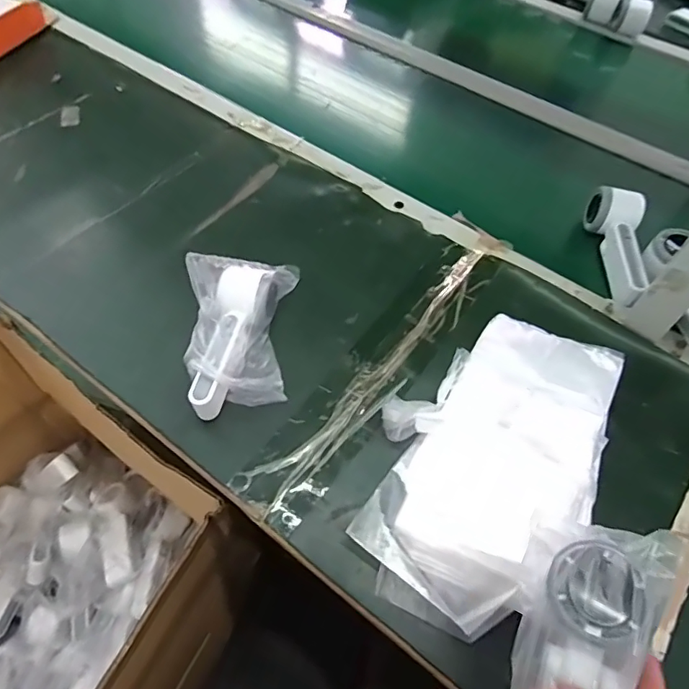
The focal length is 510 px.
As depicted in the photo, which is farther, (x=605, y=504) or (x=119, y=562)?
(x=119, y=562)

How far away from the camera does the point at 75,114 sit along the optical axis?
0.763 m

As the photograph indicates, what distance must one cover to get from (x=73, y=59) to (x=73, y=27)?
11.3cm

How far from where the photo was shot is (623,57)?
3.317 feet

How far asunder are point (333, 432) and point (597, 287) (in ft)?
1.331

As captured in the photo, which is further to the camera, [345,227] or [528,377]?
[345,227]

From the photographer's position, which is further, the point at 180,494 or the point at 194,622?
the point at 180,494

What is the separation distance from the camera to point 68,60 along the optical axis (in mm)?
835

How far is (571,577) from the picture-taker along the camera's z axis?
0.310 metres

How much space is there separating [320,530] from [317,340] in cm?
20.3

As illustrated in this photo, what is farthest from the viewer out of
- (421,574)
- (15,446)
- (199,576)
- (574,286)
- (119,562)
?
(15,446)

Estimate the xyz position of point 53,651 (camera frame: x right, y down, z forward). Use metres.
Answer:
(-0.415, 0.437, 0.734)

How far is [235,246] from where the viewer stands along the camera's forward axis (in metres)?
0.633

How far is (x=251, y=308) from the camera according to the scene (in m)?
0.531

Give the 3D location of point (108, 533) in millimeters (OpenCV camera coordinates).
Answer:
(-344, 276, 750)

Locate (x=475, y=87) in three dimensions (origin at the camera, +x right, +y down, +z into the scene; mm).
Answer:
(228, -447, 896)

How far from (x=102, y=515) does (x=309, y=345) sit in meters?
0.485

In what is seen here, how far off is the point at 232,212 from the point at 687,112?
36.97 inches

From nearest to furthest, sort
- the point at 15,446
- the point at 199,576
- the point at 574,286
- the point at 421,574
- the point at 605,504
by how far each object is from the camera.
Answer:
the point at 421,574
the point at 605,504
the point at 199,576
the point at 574,286
the point at 15,446

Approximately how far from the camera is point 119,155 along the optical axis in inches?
28.34

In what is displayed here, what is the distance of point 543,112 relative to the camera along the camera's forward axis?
84.9 cm

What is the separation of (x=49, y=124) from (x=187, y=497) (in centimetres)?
58.5

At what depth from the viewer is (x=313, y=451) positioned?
19.29 inches
